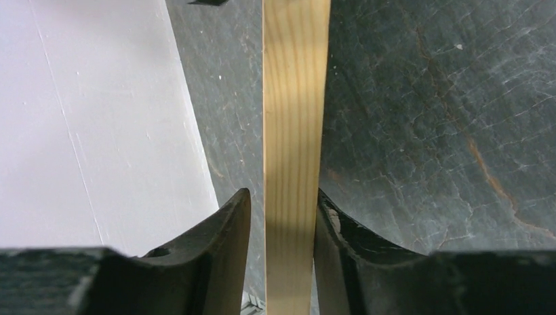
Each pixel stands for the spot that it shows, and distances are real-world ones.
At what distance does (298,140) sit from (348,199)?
0.278 meters

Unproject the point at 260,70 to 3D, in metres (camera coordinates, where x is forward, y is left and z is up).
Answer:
(0.448, 0.027, 0.132)

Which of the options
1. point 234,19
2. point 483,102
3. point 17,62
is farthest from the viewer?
point 17,62

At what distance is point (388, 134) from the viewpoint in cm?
30.7

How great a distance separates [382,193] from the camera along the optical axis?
0.330 m

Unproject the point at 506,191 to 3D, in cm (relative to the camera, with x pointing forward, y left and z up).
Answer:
(23.6, -18.8, -2.8)

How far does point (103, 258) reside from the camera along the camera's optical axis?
0.034 meters

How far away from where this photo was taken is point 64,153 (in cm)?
54.6

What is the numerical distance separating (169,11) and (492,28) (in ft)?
2.046

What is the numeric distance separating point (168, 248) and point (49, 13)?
682mm

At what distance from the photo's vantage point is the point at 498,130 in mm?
231

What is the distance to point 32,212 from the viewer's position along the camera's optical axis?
1.681 ft

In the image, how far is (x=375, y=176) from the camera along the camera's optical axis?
331mm

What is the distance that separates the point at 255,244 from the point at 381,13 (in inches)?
18.19

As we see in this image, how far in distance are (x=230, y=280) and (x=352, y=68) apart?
28.8 centimetres

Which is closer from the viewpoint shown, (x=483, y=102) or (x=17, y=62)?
(x=483, y=102)

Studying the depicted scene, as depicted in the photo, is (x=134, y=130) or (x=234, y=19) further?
(x=134, y=130)

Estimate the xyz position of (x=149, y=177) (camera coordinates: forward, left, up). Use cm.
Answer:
(62.5, 27.2, -4.2)

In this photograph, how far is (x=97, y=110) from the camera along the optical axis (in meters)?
0.581

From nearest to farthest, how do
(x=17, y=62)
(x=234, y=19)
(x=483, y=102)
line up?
1. (x=483, y=102)
2. (x=234, y=19)
3. (x=17, y=62)

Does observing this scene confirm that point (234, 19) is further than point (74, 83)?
No

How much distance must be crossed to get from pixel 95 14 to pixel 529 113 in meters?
0.718

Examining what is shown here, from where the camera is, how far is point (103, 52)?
0.594 m
